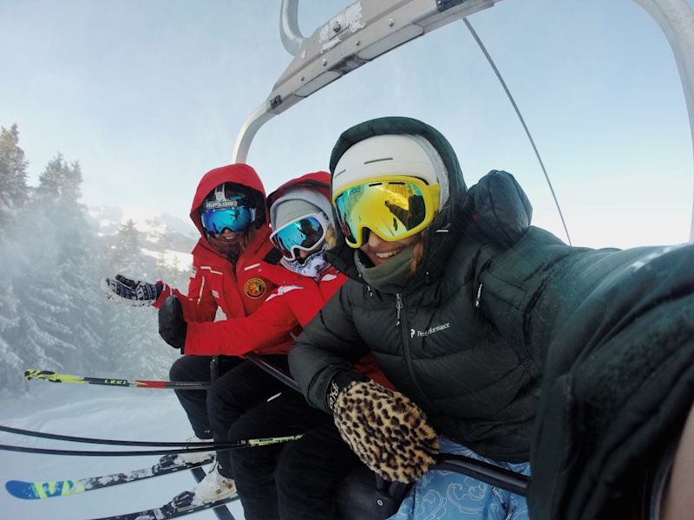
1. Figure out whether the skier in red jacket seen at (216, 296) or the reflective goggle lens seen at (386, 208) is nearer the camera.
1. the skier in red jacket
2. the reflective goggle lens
2. the reflective goggle lens
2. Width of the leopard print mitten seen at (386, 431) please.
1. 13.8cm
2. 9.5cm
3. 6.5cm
1. 13.8cm
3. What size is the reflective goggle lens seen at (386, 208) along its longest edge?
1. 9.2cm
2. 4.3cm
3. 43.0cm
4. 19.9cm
4. 19.9cm
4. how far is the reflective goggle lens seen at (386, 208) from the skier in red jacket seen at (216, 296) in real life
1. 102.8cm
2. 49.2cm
1. 102.8cm
